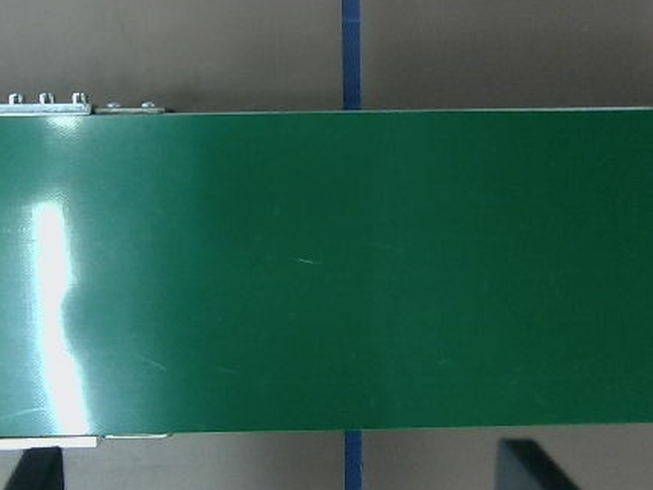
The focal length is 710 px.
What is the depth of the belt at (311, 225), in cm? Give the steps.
Real size: about 15.0 cm
Edge pixels: (308, 113), (317, 429)
Size in the image = sqrt((317 - 308)^2 + (429 - 113)^2) = 316 px
Depth = focal length * real size / size in the image = 710 * 15.0 / 316 = 33.7 cm
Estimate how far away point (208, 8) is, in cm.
38.4
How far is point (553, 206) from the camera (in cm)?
33.1
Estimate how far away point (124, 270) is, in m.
0.33
